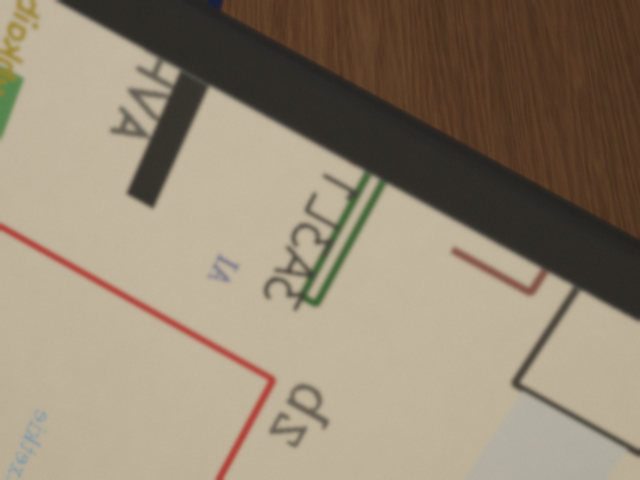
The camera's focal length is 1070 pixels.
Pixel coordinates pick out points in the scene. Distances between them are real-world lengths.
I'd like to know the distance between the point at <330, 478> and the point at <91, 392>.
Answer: 4.3 centimetres.
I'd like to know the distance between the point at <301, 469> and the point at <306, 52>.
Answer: 26.5 centimetres.
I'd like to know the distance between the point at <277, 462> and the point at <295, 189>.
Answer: 4.7 centimetres.
